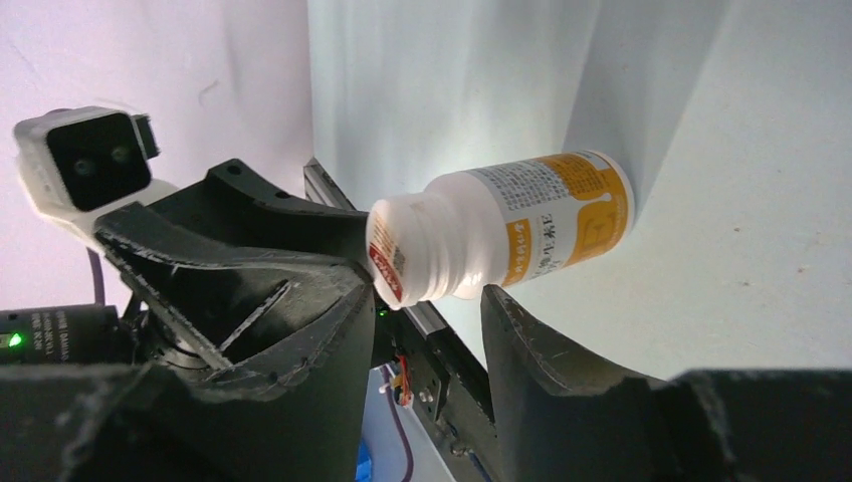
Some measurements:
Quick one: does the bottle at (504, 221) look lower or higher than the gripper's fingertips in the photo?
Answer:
Higher
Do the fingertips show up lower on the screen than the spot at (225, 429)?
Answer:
No
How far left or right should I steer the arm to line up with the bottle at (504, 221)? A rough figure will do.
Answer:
Right by 0.03 meters
